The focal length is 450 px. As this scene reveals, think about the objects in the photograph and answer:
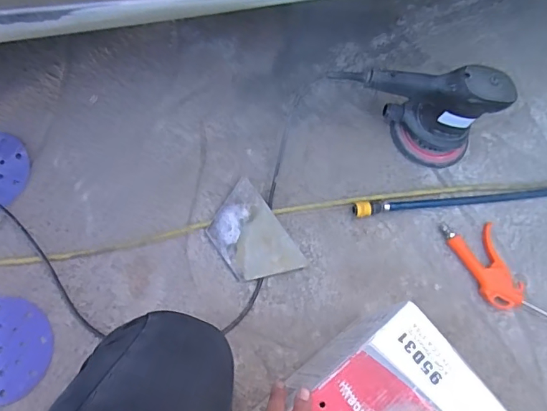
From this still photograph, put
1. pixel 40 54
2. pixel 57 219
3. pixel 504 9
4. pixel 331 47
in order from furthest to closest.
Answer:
pixel 504 9
pixel 331 47
pixel 40 54
pixel 57 219

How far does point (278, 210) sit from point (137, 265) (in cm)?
24.8

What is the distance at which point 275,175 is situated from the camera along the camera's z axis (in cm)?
78.5

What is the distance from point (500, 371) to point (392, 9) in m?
0.70

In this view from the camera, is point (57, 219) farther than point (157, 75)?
No

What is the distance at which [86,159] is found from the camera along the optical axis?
74.9 cm

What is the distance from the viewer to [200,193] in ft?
2.50

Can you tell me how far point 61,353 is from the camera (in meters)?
0.66

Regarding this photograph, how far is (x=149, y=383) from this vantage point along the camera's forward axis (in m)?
0.44

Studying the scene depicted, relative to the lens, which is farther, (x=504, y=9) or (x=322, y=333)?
(x=504, y=9)

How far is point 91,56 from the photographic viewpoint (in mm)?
809

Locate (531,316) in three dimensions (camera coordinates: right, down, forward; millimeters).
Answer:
(415, 178, 792)

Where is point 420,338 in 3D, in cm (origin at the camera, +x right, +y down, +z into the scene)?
(17.2, 15.7, 56.8)

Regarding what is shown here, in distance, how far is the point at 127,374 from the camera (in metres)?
0.44

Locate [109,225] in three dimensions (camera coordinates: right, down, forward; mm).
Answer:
(-272, 33, 728)

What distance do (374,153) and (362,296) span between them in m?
0.26

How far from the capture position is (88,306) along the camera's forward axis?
680mm

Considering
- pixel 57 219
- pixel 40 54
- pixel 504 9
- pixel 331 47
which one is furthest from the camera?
pixel 504 9

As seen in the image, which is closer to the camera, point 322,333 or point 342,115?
point 322,333

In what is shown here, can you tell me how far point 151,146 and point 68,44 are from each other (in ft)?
0.88

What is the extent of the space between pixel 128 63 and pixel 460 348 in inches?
29.65

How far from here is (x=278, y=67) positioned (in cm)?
86.4

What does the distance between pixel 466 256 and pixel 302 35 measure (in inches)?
19.92
